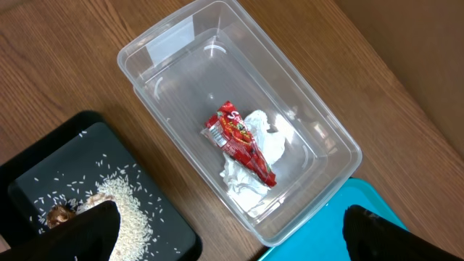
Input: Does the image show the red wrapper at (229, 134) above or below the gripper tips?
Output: In the image, the red wrapper at (229, 134) is above the gripper tips.
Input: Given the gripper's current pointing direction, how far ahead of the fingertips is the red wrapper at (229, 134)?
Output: Something like 22.9 cm.
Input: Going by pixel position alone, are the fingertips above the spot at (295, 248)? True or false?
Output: True.
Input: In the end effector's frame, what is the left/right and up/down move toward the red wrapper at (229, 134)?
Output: You'd move 0.5 cm to the left and 8.0 cm down.
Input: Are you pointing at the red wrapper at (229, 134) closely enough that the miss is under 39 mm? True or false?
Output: false
